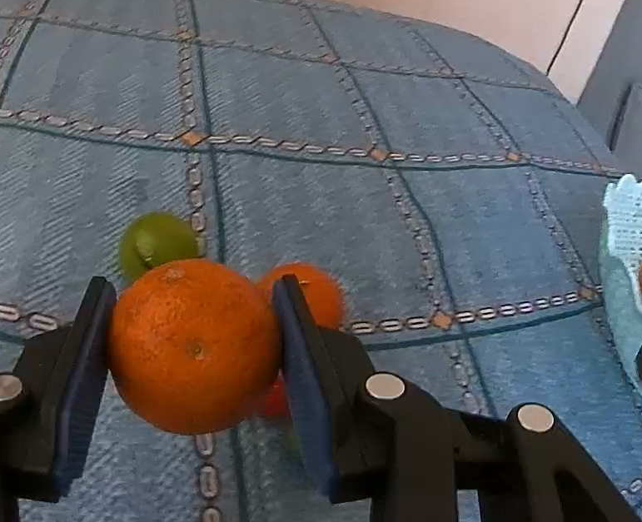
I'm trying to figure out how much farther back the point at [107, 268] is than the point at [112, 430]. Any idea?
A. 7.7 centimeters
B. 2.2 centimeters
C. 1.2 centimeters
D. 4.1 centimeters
D.
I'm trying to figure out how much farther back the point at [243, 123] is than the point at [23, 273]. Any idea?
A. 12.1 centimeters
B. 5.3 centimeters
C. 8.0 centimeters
A.
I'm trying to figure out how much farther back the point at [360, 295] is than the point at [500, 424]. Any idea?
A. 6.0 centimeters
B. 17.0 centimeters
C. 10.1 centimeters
B.
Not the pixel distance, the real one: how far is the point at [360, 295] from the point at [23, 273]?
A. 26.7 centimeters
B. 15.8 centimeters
B.
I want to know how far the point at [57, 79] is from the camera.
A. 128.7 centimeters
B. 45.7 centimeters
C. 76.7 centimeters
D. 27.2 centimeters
D.
